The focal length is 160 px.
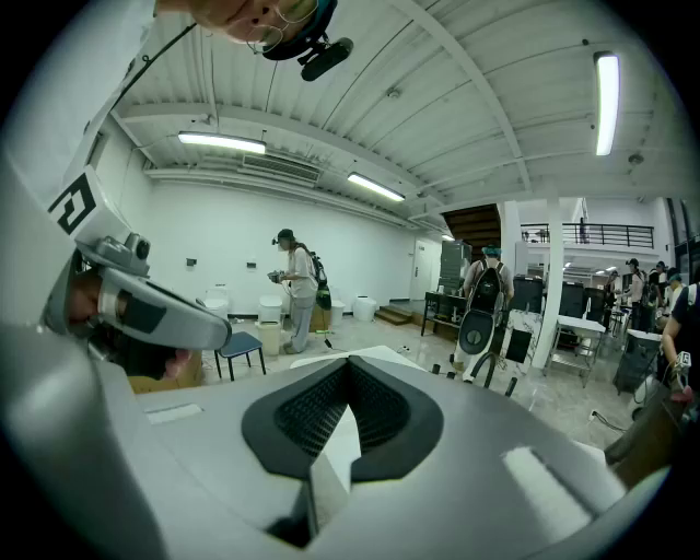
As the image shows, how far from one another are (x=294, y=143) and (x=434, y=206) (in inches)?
127.87

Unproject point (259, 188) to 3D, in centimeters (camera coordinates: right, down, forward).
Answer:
(-172.6, -172.1, 276.8)

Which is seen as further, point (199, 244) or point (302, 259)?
point (199, 244)

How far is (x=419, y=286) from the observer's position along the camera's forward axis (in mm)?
5313

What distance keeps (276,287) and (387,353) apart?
271.1 centimetres

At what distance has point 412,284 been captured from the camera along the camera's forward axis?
5.125 metres

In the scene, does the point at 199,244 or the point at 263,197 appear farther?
the point at 263,197

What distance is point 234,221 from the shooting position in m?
2.706

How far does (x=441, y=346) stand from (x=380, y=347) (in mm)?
1959

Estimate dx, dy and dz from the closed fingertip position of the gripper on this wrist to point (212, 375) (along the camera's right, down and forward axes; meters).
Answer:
(-1.368, 0.940, 1.142)

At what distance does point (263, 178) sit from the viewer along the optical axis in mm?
2404

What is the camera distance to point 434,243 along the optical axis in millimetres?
5619

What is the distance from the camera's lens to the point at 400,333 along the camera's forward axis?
3.131 m

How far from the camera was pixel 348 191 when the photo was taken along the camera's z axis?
348.5 cm

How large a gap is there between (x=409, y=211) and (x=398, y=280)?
1.972 meters

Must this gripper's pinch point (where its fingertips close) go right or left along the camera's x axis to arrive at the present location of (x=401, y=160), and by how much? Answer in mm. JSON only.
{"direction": "right", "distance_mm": 817}

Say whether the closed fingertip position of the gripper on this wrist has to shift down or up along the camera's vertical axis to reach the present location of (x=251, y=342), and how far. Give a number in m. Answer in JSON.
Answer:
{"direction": "down", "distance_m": 0.543}

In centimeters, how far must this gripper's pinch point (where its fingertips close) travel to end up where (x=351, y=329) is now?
316.7

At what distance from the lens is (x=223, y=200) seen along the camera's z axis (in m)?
2.556

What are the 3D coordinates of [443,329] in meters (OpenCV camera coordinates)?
(1.894, 1.049, 2.990)

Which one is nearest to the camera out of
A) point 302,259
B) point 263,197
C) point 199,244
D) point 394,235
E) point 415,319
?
point 302,259

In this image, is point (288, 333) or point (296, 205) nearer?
point (288, 333)

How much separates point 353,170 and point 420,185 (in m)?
1.213

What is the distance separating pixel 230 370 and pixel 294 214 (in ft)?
9.905

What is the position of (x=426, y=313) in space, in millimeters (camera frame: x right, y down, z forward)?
(1468, 685, 2966)

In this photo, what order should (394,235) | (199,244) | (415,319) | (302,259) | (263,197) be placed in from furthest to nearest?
1. (394,235)
2. (415,319)
3. (263,197)
4. (199,244)
5. (302,259)

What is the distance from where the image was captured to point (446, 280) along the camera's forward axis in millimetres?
3299
